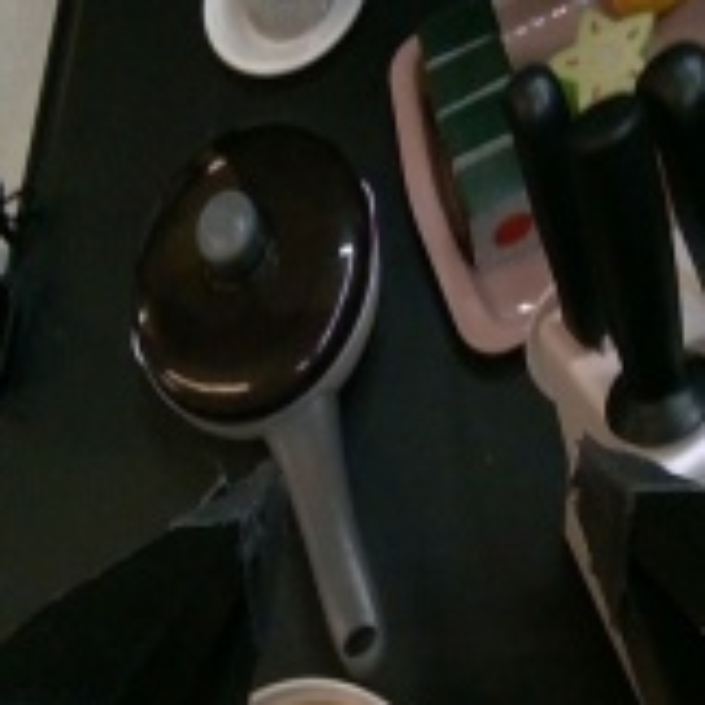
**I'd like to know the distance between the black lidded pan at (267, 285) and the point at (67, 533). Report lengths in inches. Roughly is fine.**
5 in or so.

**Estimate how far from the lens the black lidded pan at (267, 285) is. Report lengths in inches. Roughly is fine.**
It's roughly 12 in from the lens.

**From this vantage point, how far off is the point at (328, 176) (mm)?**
That's 311 mm.

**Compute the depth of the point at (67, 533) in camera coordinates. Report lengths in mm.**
Roughly 331 mm from the viewpoint.

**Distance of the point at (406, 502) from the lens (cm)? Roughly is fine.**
29 cm from the camera.

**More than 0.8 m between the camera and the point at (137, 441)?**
no

